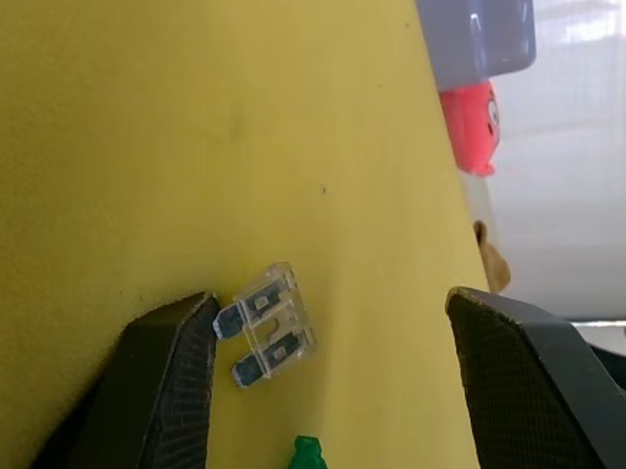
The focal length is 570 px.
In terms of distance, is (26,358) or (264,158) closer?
(26,358)

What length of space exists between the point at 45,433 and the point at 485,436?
6.0 cm

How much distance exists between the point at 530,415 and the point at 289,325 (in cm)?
4.4

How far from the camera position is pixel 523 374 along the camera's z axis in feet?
0.230

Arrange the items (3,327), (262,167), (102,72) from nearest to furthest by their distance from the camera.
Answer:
(3,327) < (102,72) < (262,167)

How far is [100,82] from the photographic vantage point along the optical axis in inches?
3.22

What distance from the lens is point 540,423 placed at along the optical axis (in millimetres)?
65

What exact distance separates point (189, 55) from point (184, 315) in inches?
1.98

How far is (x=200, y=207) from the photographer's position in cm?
10.1

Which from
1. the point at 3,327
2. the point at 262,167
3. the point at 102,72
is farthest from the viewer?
the point at 262,167

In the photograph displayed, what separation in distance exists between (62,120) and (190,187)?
2.8 centimetres

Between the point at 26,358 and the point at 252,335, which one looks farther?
the point at 252,335

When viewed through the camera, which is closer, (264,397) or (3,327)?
(3,327)

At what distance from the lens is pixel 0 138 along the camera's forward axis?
6.6 cm

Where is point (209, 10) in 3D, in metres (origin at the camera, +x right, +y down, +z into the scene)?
(-0.020, -0.043, 0.111)

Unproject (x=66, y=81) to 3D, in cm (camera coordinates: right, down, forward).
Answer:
(-3.4, -2.1, 7.6)

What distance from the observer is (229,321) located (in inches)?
3.61

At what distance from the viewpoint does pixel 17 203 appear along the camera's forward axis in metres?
0.067

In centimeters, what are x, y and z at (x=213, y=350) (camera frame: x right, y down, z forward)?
(-1.5, 1.8, 8.6)

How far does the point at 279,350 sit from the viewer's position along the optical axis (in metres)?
0.098

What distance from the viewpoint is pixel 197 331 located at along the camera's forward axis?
79mm
